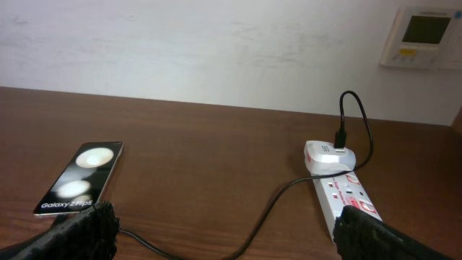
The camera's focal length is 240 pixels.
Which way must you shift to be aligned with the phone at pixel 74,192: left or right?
Left.

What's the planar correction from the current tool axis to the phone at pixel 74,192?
Left 21.1 centimetres and down 13.9 centimetres.

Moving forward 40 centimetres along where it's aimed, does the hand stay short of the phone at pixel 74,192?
No.

